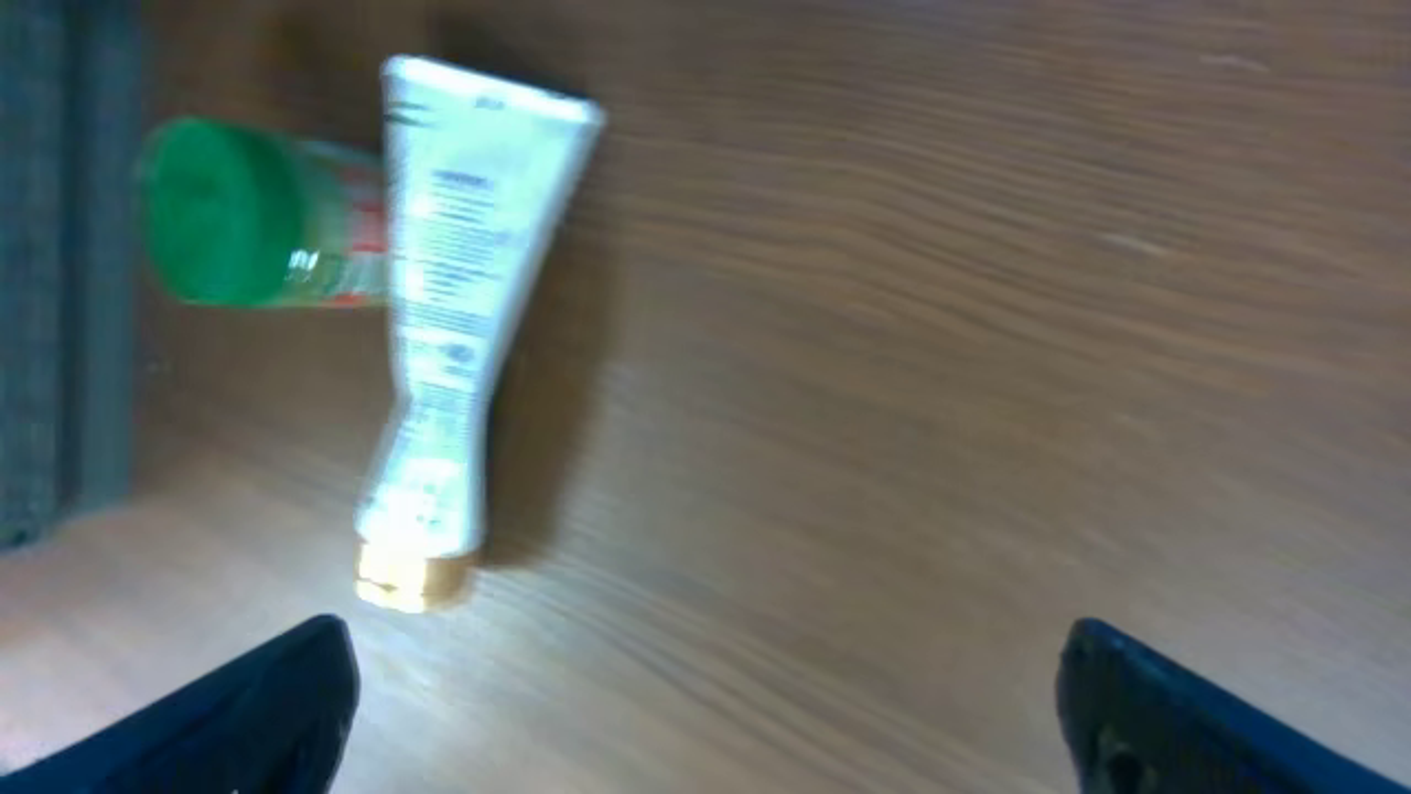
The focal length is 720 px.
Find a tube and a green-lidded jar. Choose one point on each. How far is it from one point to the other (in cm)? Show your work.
Tube: at (492, 140), depth ≈ 26.9 cm
Green-lidded jar: at (261, 199), depth ≈ 25.2 cm
Difference in the image plane ≈ 8.2 cm
Depth difference = 26.9 - 25.2 = 1.7 cm
Distance = sqrt(difference in the image plane^2 + depth difference^2) = sqrt(8.2^2 + 1.7^2) = 8.4 cm
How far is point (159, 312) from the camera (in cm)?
43.0
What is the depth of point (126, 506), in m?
0.47
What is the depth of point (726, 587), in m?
0.27
